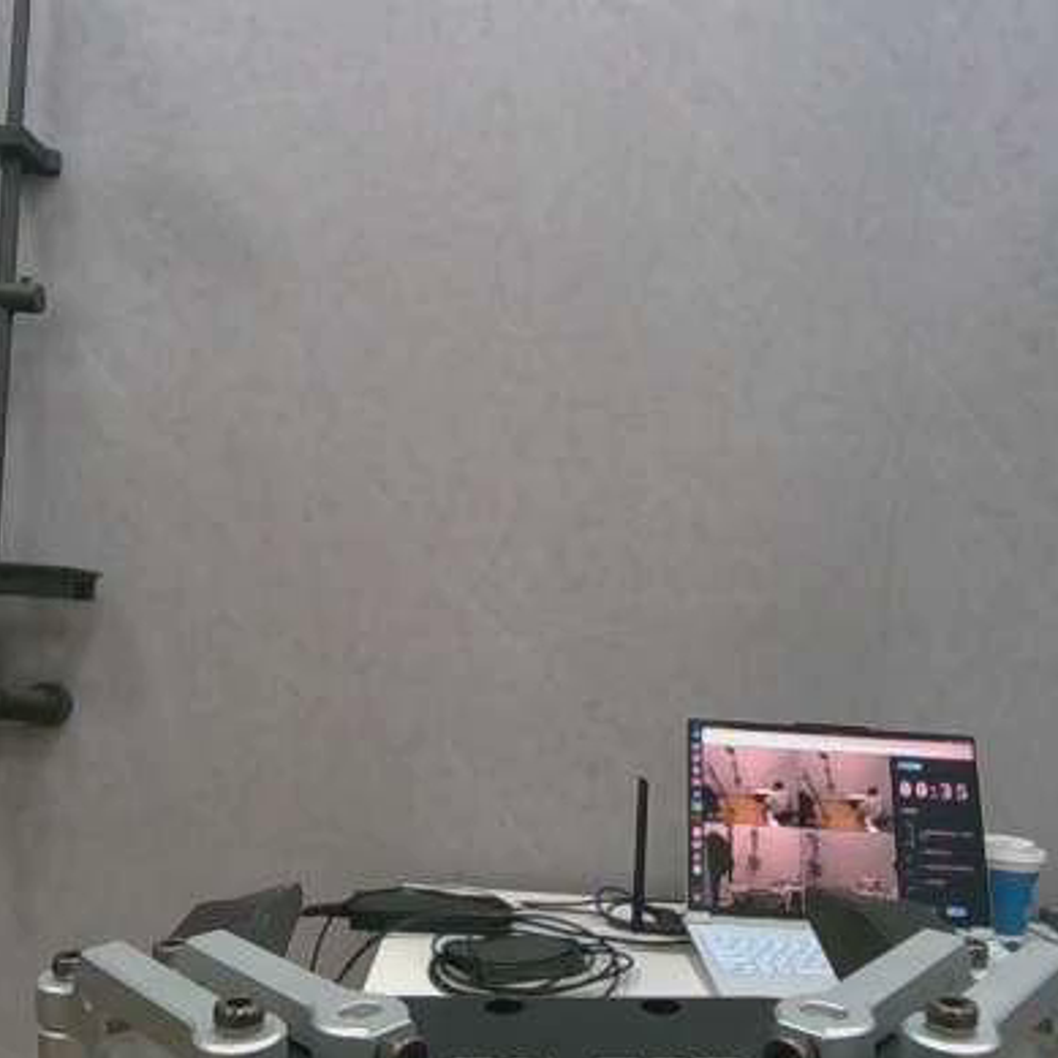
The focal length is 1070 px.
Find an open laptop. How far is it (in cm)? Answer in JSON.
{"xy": [836, 830], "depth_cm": 121.1}
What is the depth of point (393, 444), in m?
1.406
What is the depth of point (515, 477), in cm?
140.6
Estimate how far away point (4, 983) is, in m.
1.428
